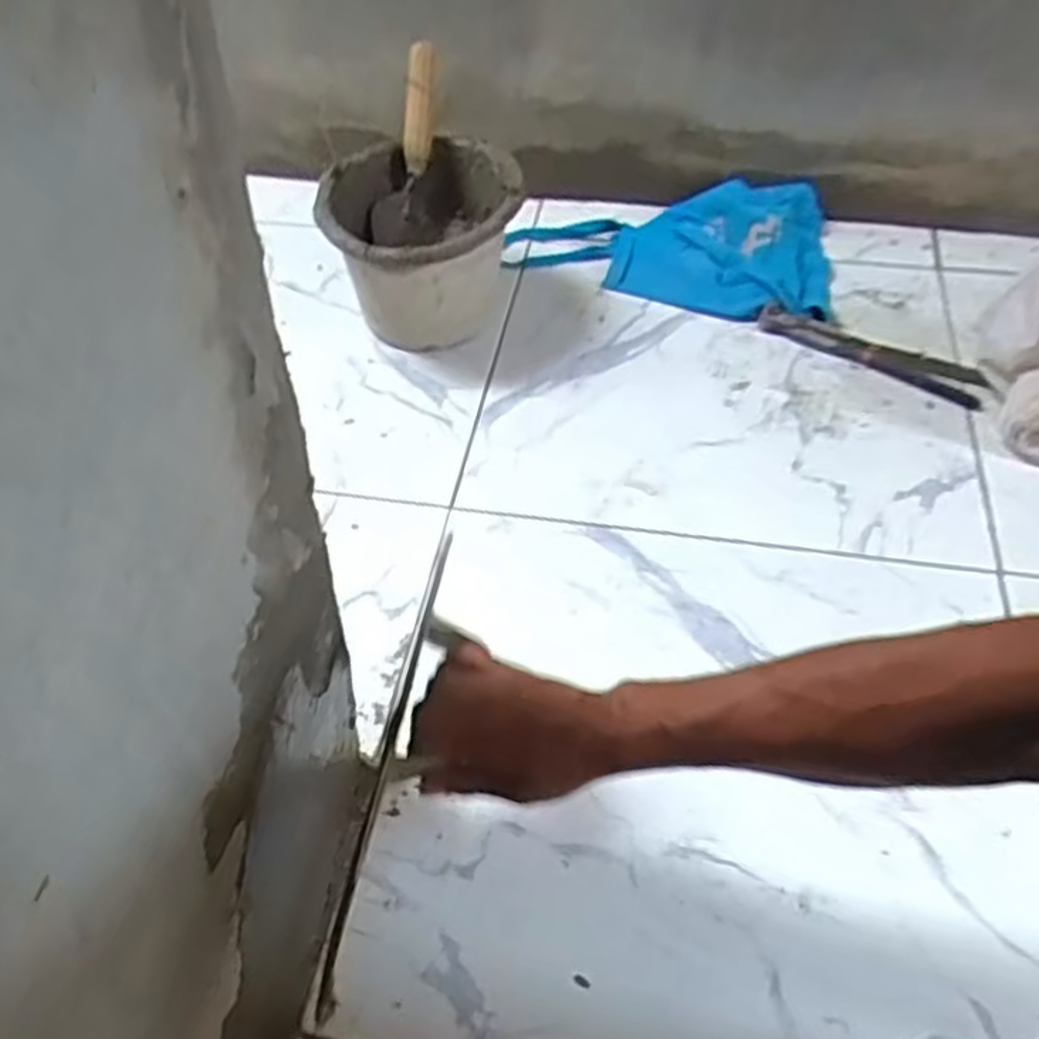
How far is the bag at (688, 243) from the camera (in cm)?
113.4
